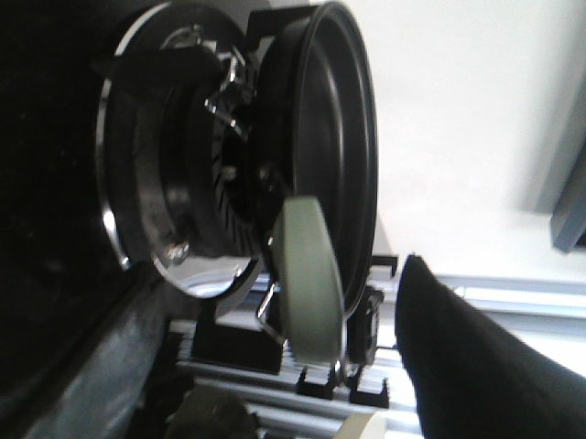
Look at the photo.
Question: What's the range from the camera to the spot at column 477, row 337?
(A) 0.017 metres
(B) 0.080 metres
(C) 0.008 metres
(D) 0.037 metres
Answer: B

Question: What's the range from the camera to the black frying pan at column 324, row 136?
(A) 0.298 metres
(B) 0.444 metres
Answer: A

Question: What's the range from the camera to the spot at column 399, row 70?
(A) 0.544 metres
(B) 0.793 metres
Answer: A

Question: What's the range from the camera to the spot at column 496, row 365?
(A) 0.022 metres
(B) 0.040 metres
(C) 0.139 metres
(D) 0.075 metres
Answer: D

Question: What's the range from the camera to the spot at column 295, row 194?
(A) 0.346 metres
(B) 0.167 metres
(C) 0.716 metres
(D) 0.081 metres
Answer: B

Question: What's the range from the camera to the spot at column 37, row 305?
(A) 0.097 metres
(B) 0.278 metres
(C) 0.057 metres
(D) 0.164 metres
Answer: D

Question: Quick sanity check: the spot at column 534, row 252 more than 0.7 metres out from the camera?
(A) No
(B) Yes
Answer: B

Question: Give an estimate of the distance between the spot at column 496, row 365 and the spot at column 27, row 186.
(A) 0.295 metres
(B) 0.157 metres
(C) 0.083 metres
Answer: B

